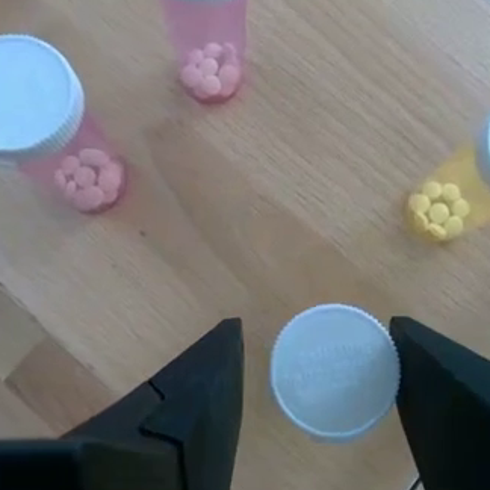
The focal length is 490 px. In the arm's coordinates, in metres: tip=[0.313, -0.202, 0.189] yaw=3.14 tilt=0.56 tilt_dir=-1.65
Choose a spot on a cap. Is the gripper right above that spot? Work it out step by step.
Cap: at (333, 356)
Spot straight below the gripper: (324, 336)
Gap right in the image ~ -0.001 m
Gap up in the image ~ -0.004 m
Image right, in the arm's axes = (cos(yaw), sin(yaw)) = (cos(3.14), sin(3.14)) = (-1.000, 0.002)
Image up, in the arm's axes = (-sin(yaw), cos(yaw)) = (-0.002, -1.000)
Move = gap right * image right + gap up * image up = -0.001 * (-1.000, 0.002) + (-0.004) * (-0.002, -1.000) = (0.001, 0.004) m
New position = tip + move = (0.313, -0.202) + (0.001, 0.004) = (0.314, -0.198) m
Distance to move = sqrt(0.001**2 + 0.004**2) = 0.004 m
Lined up (within 0.02 m)? 0.004 < 0.02, so yes
